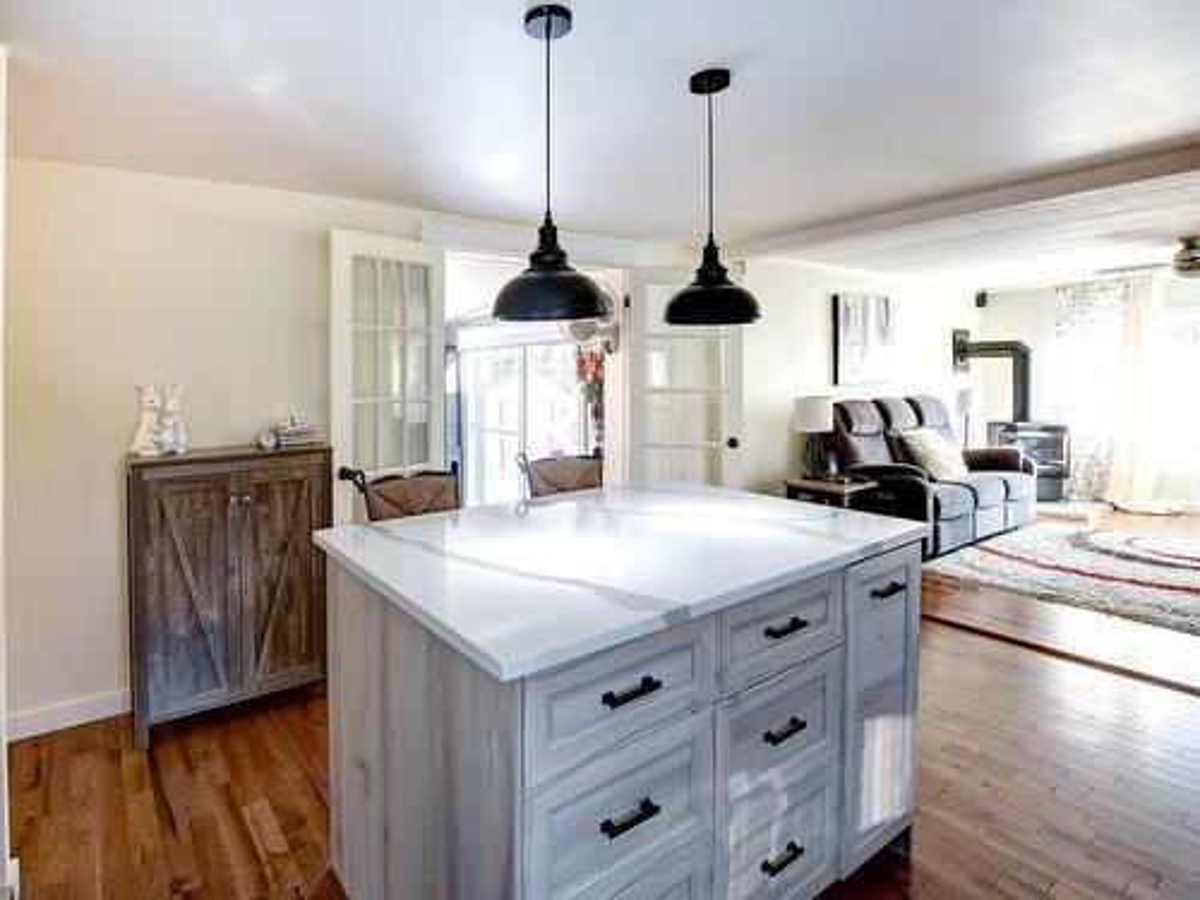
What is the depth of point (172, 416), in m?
2.793
